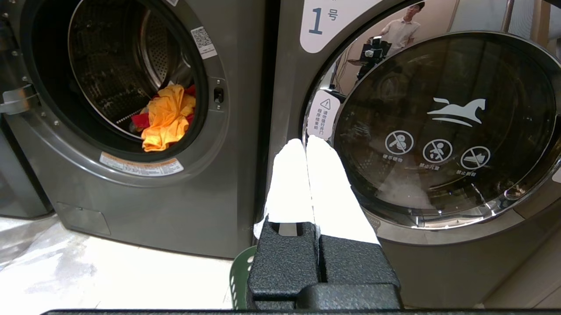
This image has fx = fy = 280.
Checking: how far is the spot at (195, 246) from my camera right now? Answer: Roughly 97.9 cm
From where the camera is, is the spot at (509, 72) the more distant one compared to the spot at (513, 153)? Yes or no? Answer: No
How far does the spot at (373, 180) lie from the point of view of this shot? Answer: Roughly 67.8 cm
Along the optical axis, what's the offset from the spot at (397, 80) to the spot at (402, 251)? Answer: Roughly 27.0 cm
